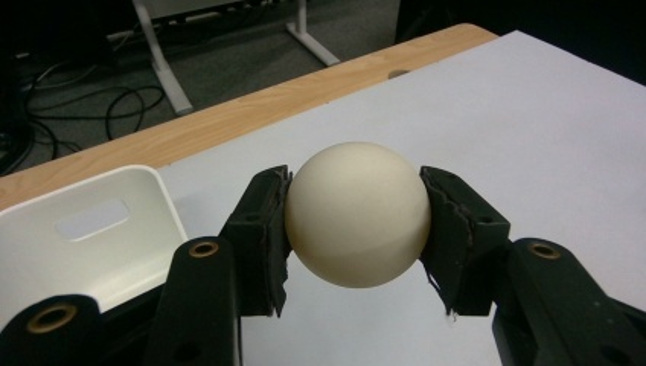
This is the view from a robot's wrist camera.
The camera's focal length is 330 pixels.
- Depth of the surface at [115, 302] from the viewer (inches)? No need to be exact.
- That's 10 in.
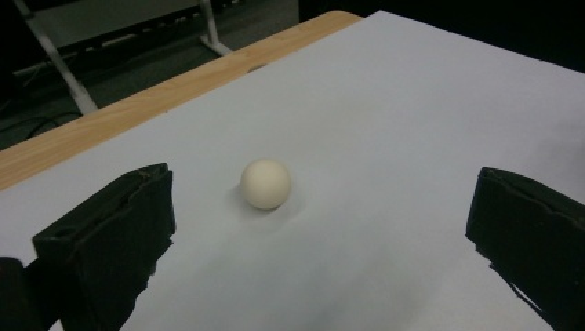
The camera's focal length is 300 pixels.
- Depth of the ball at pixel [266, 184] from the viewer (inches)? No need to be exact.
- That's 9 in.
